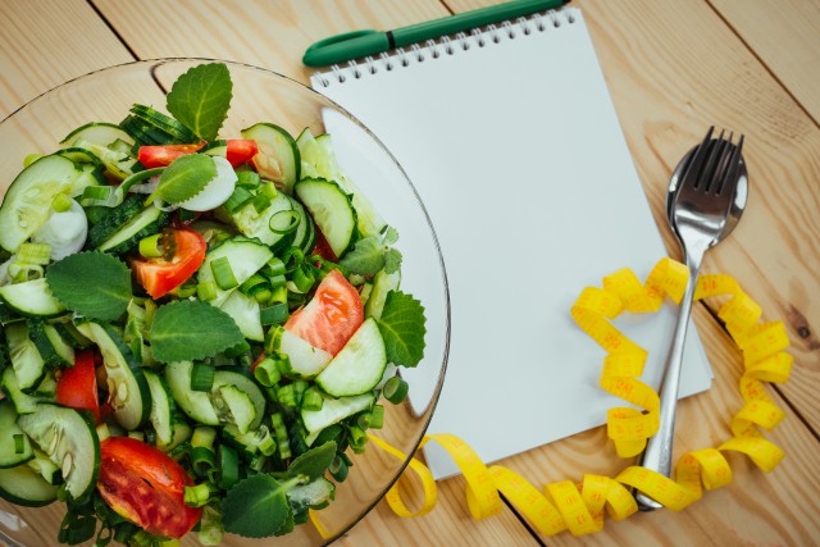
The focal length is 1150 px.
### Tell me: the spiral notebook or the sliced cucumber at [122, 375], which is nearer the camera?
the sliced cucumber

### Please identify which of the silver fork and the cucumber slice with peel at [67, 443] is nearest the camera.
the cucumber slice with peel

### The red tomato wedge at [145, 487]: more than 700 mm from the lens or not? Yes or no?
no

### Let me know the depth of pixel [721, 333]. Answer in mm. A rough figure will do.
approx. 608 mm

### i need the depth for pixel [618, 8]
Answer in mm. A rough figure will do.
approx. 617 mm

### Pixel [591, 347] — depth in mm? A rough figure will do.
approx. 589 mm

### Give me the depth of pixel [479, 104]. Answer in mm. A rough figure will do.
approx. 598 mm

